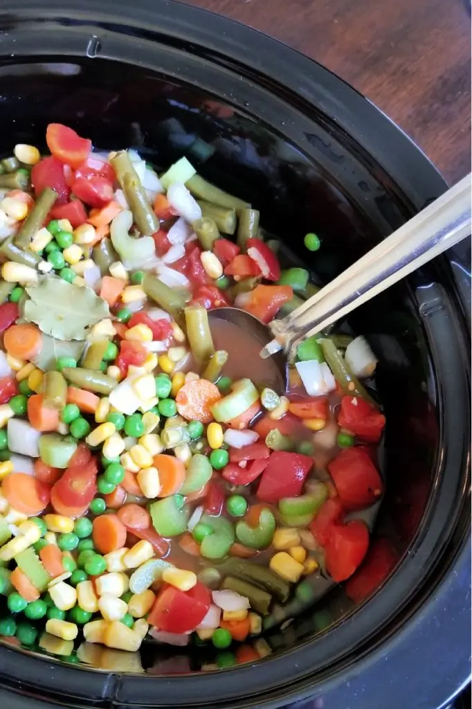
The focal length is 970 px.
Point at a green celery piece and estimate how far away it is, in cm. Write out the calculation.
Location: (32, 568)
Endpoints: (21, 552), (46, 589)
Size in pixels = √((46 - 21)² + (589 - 552)²) = 45 px
Actual size ≈ 1.7 cm
Distance from the camera = focal length · actual size / size in pixels = 970 · 1.7 / 45 = 36.6 cm
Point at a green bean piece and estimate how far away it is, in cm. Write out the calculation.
Location: (256, 577)
Endpoints: (223, 561), (289, 592)
Size in pixels = √((289 - 223)² + (592 - 561)²) = 73 px
Actual size ≈ 2.8 cm
Distance from the camera = focal length · actual size / size in pixels = 970 · 2.8 / 73 = 37.2 cm
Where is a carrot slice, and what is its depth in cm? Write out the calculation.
Location: (197, 401)
Endpoints: (184, 417), (210, 381)
Size in pixels = √((210 - 184)² + (417 - 381)²) = 44 px
Actual size ≈ 1.9 cm
Distance from the camera = focal length · actual size / size in pixels = 970 · 1.9 / 44 = 41.9 cm
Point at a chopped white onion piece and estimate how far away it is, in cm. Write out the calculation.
Location: (360, 357)
Endpoints: (355, 337), (365, 376)
Size in pixels = √((365 - 355)² + (376 - 337)²) = 40 px
Actual size ≈ 1.7 cm
Distance from the camera = focal length · actual size / size in pixels = 970 · 1.7 / 40 = 41.2 cm
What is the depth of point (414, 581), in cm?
33.1
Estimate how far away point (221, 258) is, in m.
0.423
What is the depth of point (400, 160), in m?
0.370
